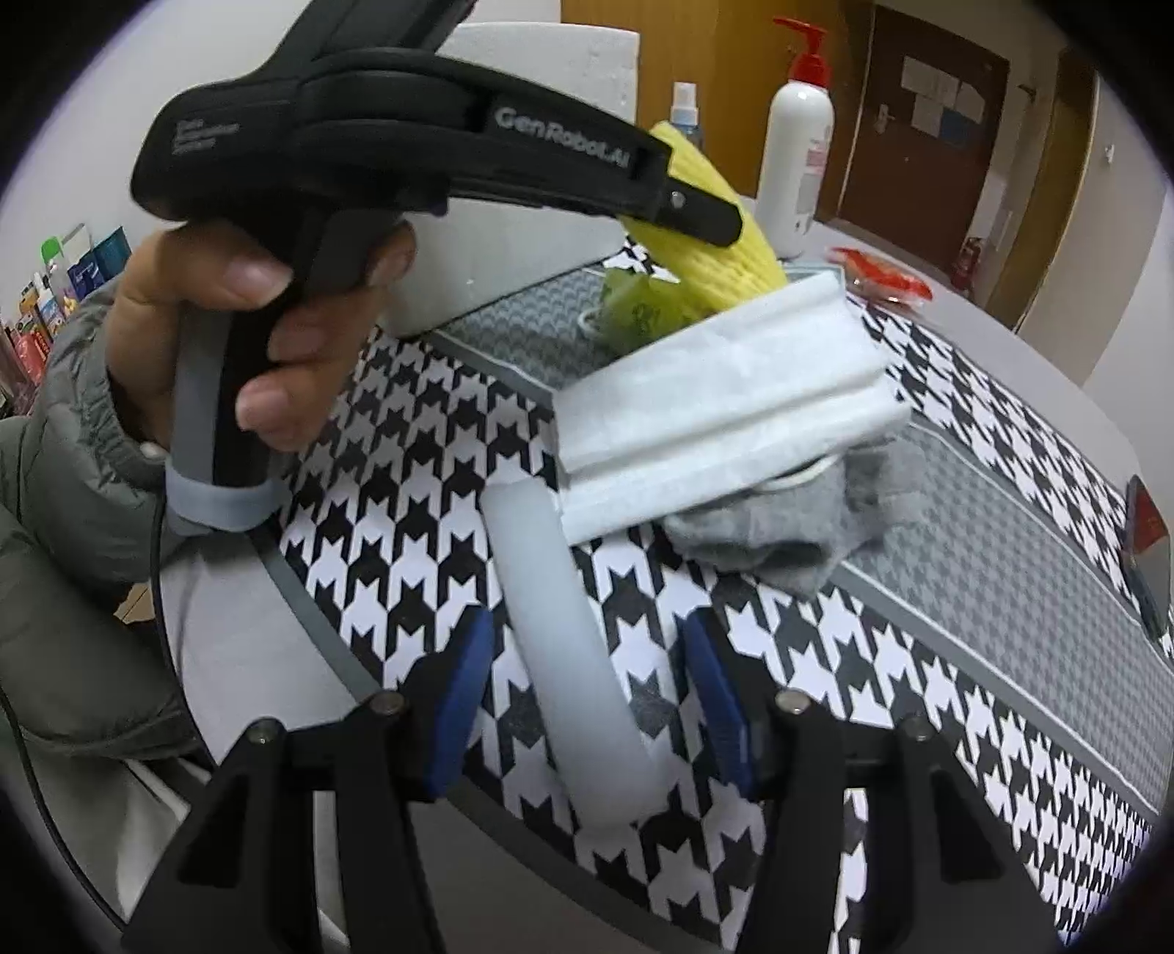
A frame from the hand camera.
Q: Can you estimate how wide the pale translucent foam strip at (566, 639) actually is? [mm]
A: roughly 23 millimeters
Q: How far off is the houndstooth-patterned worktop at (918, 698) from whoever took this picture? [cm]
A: roughly 10.7 centimeters
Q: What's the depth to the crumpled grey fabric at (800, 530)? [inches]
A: roughly 4.6 inches
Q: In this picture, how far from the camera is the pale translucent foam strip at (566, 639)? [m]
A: roughly 0.117 meters
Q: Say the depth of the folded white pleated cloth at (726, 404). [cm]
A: roughly 12.7 centimeters
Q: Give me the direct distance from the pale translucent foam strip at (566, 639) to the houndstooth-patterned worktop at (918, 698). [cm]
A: roughly 11.8 centimeters
